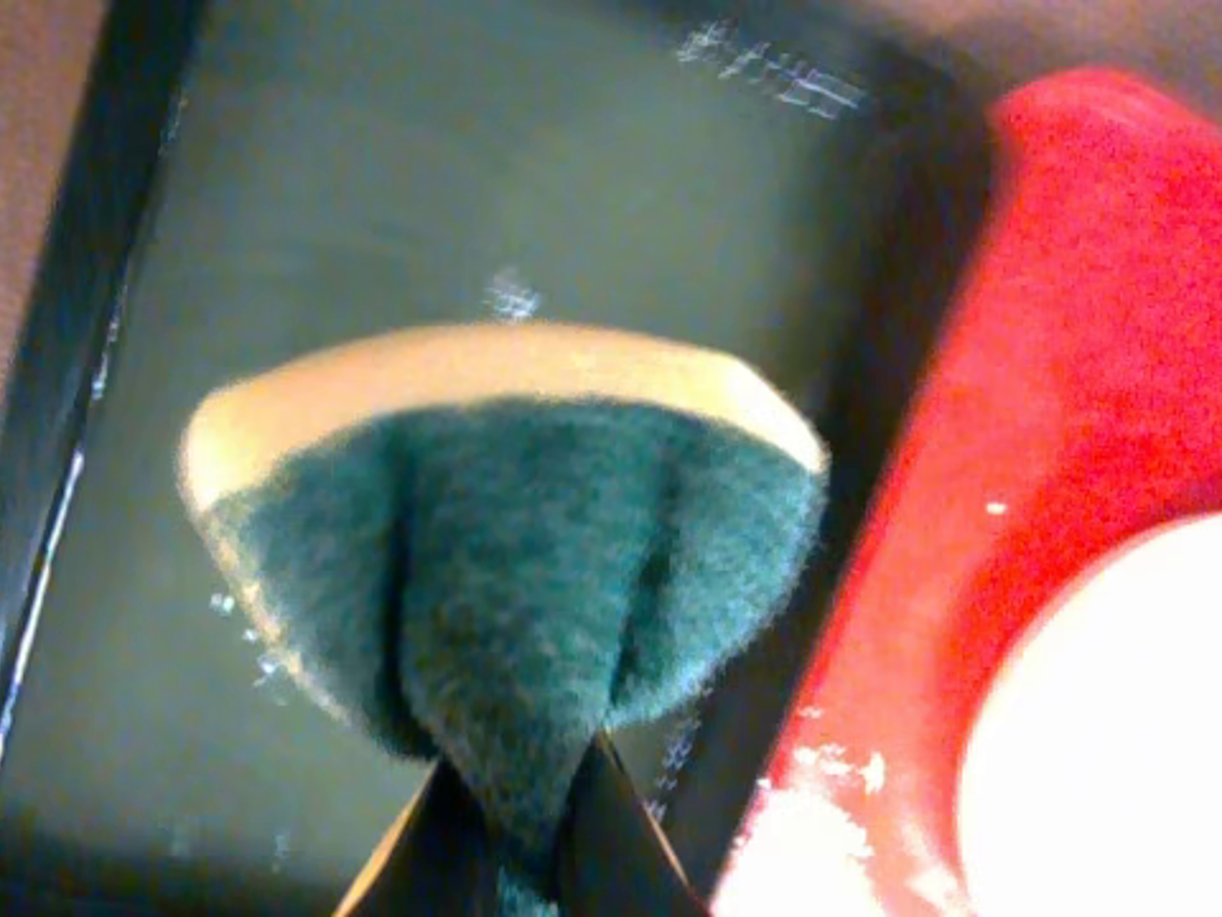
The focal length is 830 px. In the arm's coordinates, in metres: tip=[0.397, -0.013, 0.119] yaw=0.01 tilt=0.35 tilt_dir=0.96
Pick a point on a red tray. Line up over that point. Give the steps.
Red tray: at (1131, 406)
Where the gripper would land: (434, 511)
Gap right in the image ≈ 0.217 m
Gap up in the image ≈ 0.024 m
Image right, in the arm's axes = (cos(yaw), sin(yaw)) = (cos(0.01), sin(0.01)) = (1.000, 0.010)
Image up, in the arm's axes = (-sin(yaw), cos(yaw)) = (-0.010, 1.000)
Move = gap right × image right + gap up × image up = 0.217 × (1.000, 0.010) + 0.024 × (-0.010, 1.000) = (0.217, 0.026) m
New position = tip + move = (0.397, -0.013) + (0.217, 0.026) = (0.614, 0.013) m
Distance to move = √(0.217² + 0.026²) = 0.219 m
Lined up before the move (within 0.02 m)? 0.219 ≥ 0.02, so no
